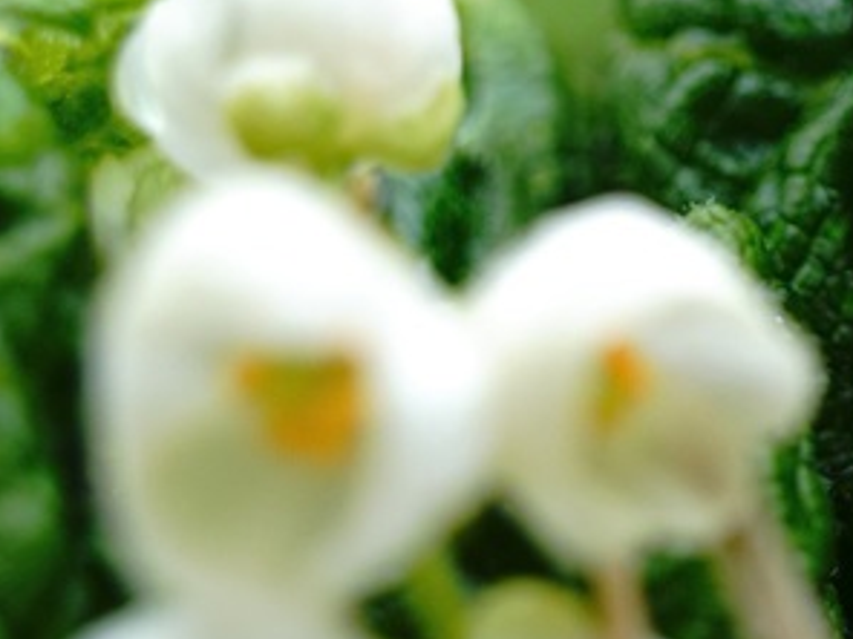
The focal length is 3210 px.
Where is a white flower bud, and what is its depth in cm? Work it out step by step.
Pixel: (280, 398)
Opposite edges: (234, 179), (321, 600)
Apparent size = sqrt((321 - 234)^2 + (600 - 179)^2) = 430 px
True size ≈ 1.1 cm
Distance from the camera = focal length * true size / apparent size = 3210 * 1.1 / 430 = 8.2 cm
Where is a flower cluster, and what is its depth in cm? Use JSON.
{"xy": [387, 401], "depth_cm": 8.5}
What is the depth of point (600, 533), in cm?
8.9
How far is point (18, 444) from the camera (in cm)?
9.7
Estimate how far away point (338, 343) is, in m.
0.09
